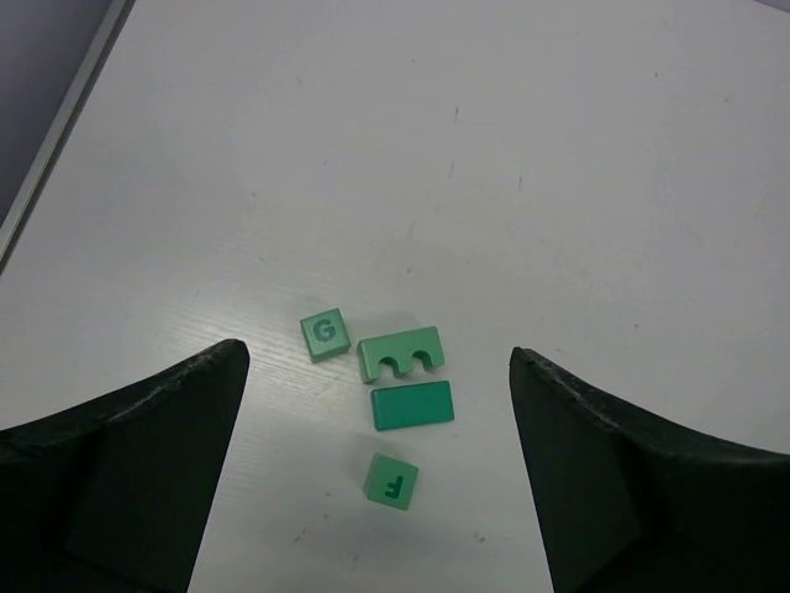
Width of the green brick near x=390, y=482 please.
about 31 millimeters
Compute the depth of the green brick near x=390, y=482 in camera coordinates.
about 331 millimeters
